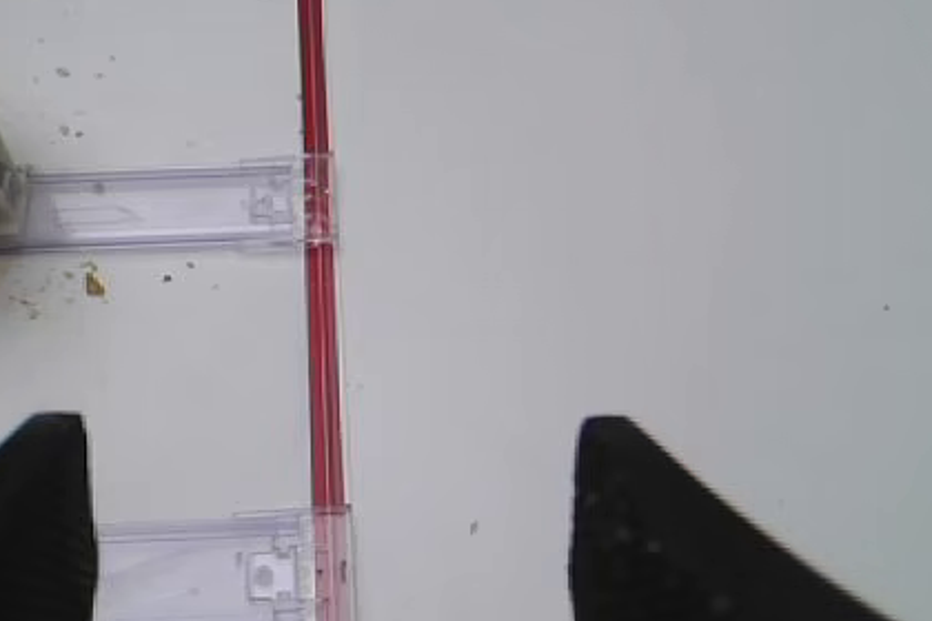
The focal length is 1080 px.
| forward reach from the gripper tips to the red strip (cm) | 20.5 |
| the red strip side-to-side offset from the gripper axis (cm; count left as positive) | 0.2 |
